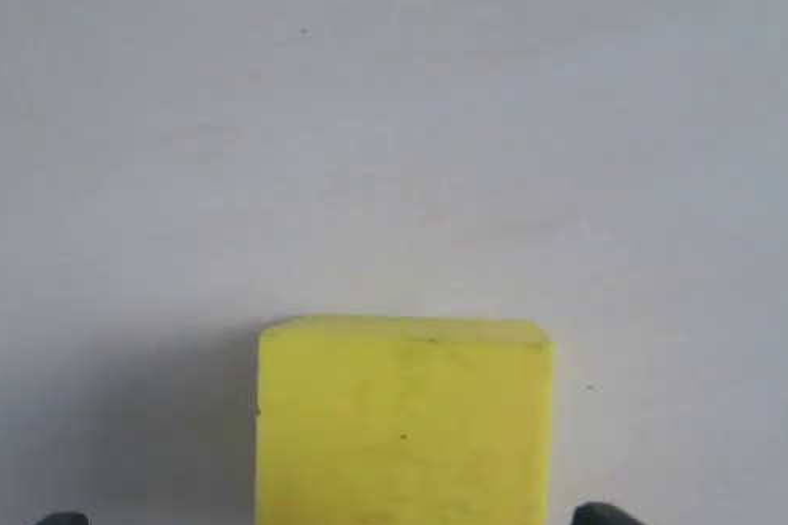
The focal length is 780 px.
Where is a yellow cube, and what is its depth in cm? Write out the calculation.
Location: (404, 427)
Opposite edges: (257, 469), (546, 479)
Size in the image = sqrt((546 - 257)**2 + (479 - 469)**2) = 289 px
Actual size ~ 5.9 cm
Depth = focal length * actual size / size in the image = 780 * 5.9 / 289 = 15.9 cm
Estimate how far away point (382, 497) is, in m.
0.160
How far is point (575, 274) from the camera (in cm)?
20.8
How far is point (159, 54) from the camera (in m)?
0.226
